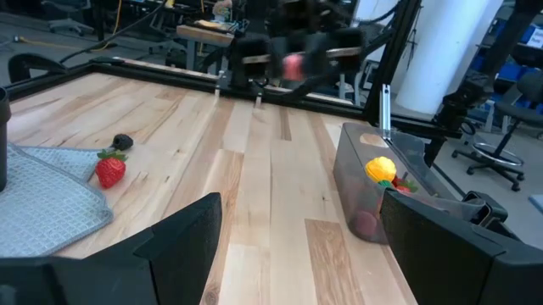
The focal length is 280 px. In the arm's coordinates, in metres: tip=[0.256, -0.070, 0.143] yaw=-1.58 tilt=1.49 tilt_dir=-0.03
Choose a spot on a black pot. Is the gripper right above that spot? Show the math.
Black pot: pixel (4, 101)
Going straight down, the gripper lands: below the picture
Offset right in the picture ~ -0.267 m
Offset up in the picture ~ 0.169 m
Picture right, in the arm's axes = (cos(yaw), sin(yaw)) = (cos(-1.58), sin(-1.58)) = (-0.009, -1.000)
Picture up, in the arm's axes = (-sin(yaw), cos(yaw)) = (1.000, -0.009)
Move = offset right * picture right + offset up * picture up = -0.267 * (-0.009, -1.000) + 0.169 * (1.000, -0.009) = (0.171, 0.265) m
Target = tip + move = (0.256, -0.070) + (0.171, 0.265) = (0.427, 0.195) m
Length of the move = sqrt(0.171**2 + 0.265**2) = 0.315 m
Lined up (within 0.02 m)? 0.315 >= 0.02, so no
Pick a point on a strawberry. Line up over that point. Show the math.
Strawberry: pixel (110, 169)
Going straight down, the gripper lands: below the picture
Offset right in the picture ~ -0.185 m
Offset up in the picture ~ 0.201 m
Picture right, in the arm's axes = (cos(yaw), sin(yaw)) = (cos(-1.58), sin(-1.58)) = (-0.009, -1.000)
Picture up, in the arm's axes = (-sin(yaw), cos(yaw)) = (1.000, -0.009)
Move = offset right * picture right + offset up * picture up = -0.185 * (-0.009, -1.000) + 0.201 * (1.000, -0.009) = (0.203, 0.183) m
Target = tip + move = (0.256, -0.070) + (0.203, 0.183) = (0.459, 0.113) m
Length of the move = sqrt(0.203**2 + 0.183**2) = 0.273 m
Already lined up (within 0.02 m)? 0.273 >= 0.02, so no
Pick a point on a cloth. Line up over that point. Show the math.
Cloth: pixel (55, 210)
Going straight down, the gripper lands: below the picture
Offset right in the picture ~ -0.207 m
Offset up in the picture ~ 0.137 m
Picture right, in the arm's axes = (cos(yaw), sin(yaw)) = (cos(-1.58), sin(-1.58)) = (-0.009, -1.000)
Picture up, in the arm's axes = (-sin(yaw), cos(yaw)) = (1.000, -0.009)
Move = offset right * picture right + offset up * picture up = -0.207 * (-0.009, -1.000) + 0.137 * (1.000, -0.009) = (0.139, 0.206) m
Target = tip + move = (0.256, -0.070) + (0.139, 0.206) = (0.395, 0.136) m
Length of the move = sqrt(0.139**2 + 0.206**2) = 0.249 m
Already lined up (within 0.02 m)? 0.249 >= 0.02, so no
